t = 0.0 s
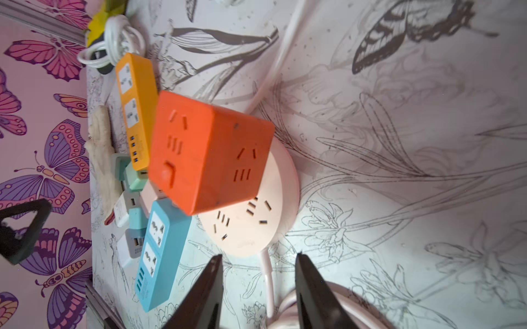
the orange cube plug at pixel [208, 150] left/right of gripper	Left.
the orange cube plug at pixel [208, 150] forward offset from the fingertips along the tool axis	3 centimetres.
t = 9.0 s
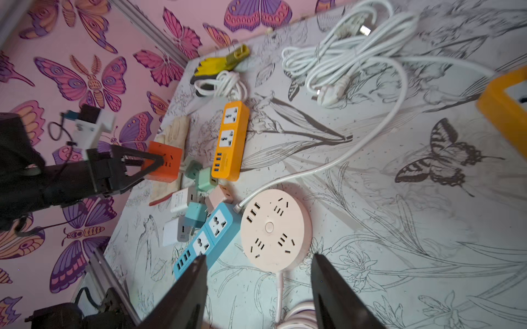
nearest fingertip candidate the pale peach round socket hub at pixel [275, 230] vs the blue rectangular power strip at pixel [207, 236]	The pale peach round socket hub.
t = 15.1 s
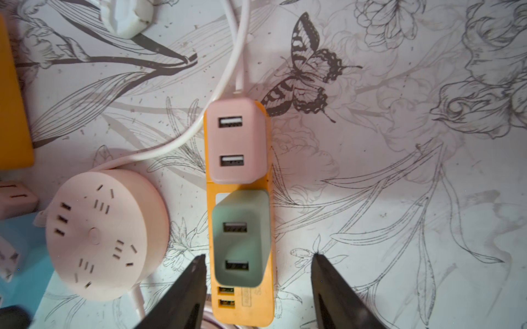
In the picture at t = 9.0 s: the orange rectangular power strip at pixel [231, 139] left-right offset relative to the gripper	Left by 6 centimetres.
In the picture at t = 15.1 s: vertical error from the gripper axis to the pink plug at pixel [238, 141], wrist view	Up by 6 centimetres.
